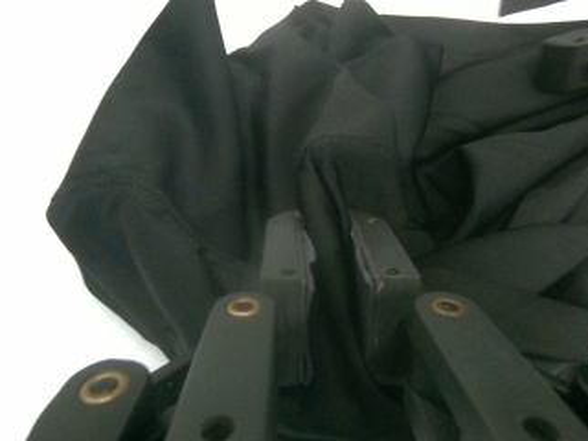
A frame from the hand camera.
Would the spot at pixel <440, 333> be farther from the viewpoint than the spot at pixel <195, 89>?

No

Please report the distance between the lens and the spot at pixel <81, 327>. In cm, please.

~14.2 cm

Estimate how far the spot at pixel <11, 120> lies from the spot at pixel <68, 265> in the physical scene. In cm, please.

~7.3 cm

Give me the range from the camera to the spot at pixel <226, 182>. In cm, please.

~15.4 cm

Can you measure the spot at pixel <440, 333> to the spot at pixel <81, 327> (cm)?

~12.9 cm

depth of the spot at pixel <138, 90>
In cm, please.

~14.9 cm

